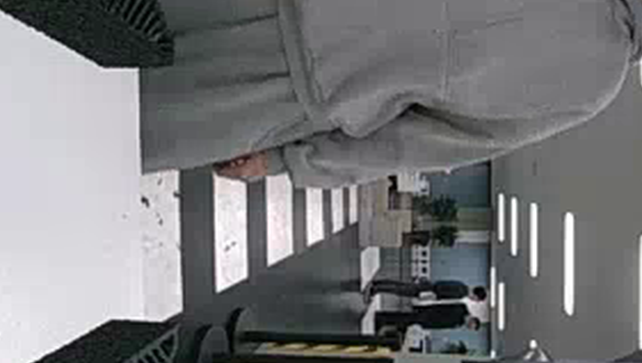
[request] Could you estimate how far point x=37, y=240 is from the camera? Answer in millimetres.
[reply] 465 millimetres.
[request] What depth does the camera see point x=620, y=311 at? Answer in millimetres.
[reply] 4190 millimetres.
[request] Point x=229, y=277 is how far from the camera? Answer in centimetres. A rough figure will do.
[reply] 263 centimetres.
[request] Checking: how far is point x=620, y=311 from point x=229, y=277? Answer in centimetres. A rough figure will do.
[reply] 357 centimetres.
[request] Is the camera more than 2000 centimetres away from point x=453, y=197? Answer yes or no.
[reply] No.
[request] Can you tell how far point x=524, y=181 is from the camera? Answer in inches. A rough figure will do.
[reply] 355 inches.
